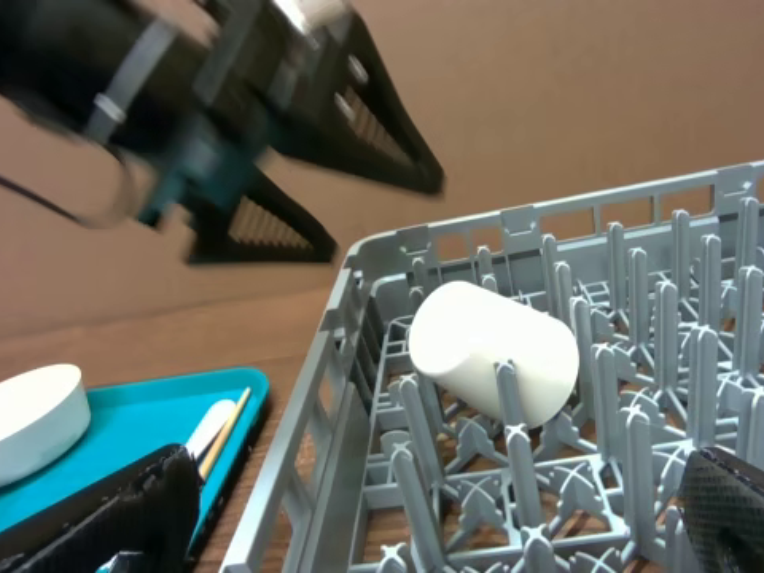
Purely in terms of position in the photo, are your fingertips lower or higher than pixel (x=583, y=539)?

In the photo, the fingertips appear higher than pixel (x=583, y=539).

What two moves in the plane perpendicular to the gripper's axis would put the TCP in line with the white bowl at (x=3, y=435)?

Go 331 mm left and 195 mm down.

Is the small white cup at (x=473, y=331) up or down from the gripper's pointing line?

Move the gripper down.

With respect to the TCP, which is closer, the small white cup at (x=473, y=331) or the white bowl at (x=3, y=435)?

It's the small white cup that's closer.

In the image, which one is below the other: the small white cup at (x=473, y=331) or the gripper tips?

The gripper tips appear below the small white cup at (x=473, y=331) in the image.

